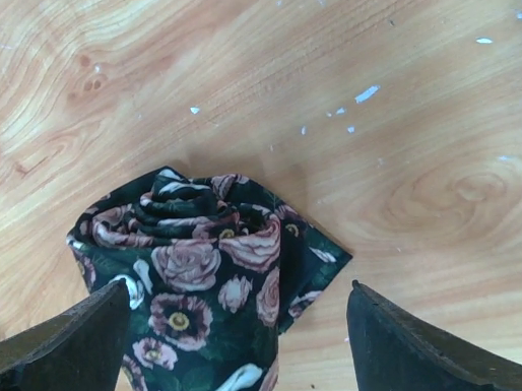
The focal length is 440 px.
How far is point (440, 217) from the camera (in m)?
0.160
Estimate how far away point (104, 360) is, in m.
0.120
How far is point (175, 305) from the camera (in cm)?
14.9
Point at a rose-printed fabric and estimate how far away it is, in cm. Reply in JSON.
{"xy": [226, 264], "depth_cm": 14.6}
